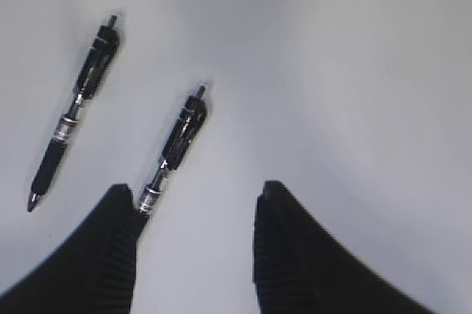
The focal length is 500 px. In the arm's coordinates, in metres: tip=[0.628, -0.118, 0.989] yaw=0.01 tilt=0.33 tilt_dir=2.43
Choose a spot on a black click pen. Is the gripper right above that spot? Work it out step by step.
Black click pen: at (105, 46)
Spot straight below the gripper: (266, 70)
Offset right in the image: about -0.104 m
Offset up in the image: about 0.013 m
Image right, in the arm's axes = (cos(yaw), sin(yaw)) = (cos(0.01), sin(0.01)) = (1.000, 0.010)
Image up, in the arm's axes = (-sin(yaw), cos(yaw)) = (-0.010, 1.000)
Move = offset right * image right + offset up * image up = -0.104 * (1.000, 0.010) + 0.013 * (-0.010, 1.000) = (-0.104, 0.012) m
New position = tip + move = (0.628, -0.118) + (-0.104, 0.012) = (0.524, -0.106) m
Length of the move = sqrt((-0.104)^2 + 0.012^2) = 0.105 m
Lined up (within 0.02 m)? 0.105 >= 0.02, so no
